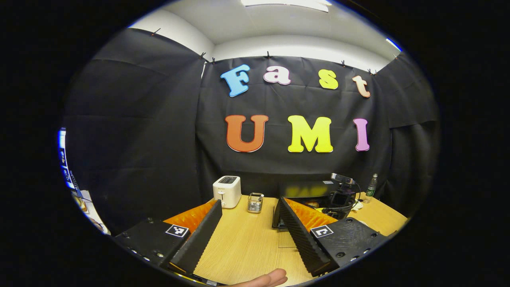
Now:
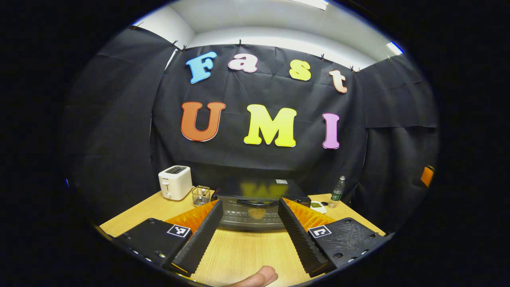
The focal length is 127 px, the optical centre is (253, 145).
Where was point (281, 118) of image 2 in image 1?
[318, 127]
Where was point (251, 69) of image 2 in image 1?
[285, 81]
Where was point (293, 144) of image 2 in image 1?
[331, 149]
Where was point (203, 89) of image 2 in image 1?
[243, 102]
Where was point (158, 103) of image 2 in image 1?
[199, 116]
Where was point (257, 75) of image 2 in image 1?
[292, 87]
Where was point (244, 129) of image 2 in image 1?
[287, 139]
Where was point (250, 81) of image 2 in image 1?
[286, 93]
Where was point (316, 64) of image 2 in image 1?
[339, 72]
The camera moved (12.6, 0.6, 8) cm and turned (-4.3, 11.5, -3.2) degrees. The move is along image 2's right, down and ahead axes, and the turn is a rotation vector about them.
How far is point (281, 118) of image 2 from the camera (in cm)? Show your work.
In image 1: (318, 127)
Lens distortion: too large to triangulate
Estimated depth ~ 79.1 cm
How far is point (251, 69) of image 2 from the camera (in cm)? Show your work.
In image 1: (285, 81)
Lens distortion: too large to triangulate
Estimated depth ~ 78.5 cm
